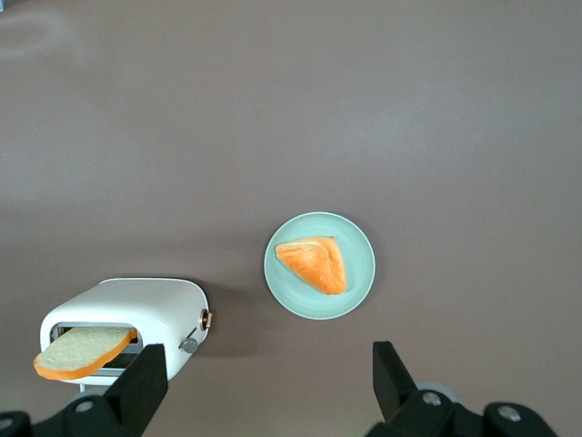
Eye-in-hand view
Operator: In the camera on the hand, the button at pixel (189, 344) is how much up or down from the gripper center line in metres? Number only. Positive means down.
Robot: +0.184
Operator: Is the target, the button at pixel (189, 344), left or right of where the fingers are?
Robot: left
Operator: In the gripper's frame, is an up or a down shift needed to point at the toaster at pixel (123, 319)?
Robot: down
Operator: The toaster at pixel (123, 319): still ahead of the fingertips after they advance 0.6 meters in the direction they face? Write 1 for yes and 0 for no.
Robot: 0
